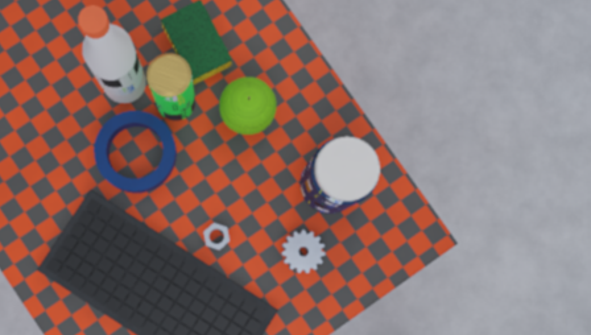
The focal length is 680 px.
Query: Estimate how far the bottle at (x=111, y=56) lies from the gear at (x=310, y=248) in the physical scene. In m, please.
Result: ~0.357 m
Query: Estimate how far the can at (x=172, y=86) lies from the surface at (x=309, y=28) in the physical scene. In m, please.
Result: ~0.975 m
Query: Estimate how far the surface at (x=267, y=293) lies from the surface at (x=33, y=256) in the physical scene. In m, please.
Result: ~0.320 m
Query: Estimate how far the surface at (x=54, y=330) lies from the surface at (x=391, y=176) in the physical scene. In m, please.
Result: ~0.504 m
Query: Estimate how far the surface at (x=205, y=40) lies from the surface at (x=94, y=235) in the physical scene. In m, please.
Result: ~0.303 m
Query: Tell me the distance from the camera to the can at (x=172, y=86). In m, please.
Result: ~0.805 m
